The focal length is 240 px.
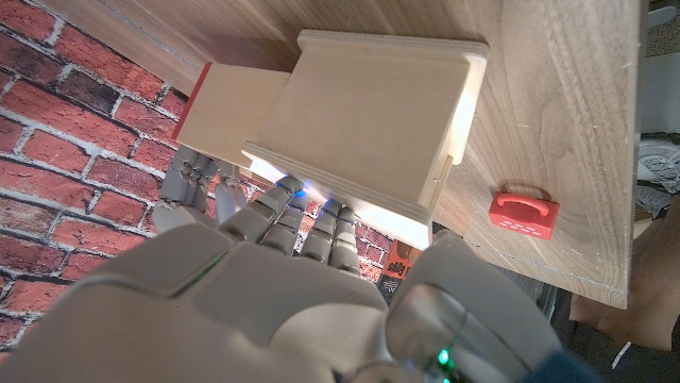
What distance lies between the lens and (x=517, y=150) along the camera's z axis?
218 mm

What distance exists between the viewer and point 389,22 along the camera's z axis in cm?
15.8

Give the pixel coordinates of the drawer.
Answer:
(234,101)

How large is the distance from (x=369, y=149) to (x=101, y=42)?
0.722 metres

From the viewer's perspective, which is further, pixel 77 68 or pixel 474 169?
pixel 77 68

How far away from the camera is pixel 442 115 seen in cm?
12.1

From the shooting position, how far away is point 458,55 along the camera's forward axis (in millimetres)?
139

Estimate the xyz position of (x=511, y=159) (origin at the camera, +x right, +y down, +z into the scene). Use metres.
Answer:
(0.165, -0.037, 0.234)

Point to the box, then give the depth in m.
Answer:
[362, 117], 0.130 m

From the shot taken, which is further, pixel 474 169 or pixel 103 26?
pixel 103 26

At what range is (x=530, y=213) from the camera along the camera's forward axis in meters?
0.281

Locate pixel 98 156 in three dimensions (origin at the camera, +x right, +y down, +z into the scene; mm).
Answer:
(-563, -91, 544)

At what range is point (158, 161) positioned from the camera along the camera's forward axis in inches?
23.89

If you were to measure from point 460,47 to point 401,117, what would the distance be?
61 mm

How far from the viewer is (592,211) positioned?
257 mm

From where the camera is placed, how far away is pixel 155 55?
43.8 cm

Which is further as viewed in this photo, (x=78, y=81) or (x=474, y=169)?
(x=78, y=81)

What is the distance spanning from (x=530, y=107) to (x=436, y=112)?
3.94 inches

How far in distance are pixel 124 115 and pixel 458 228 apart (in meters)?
0.822
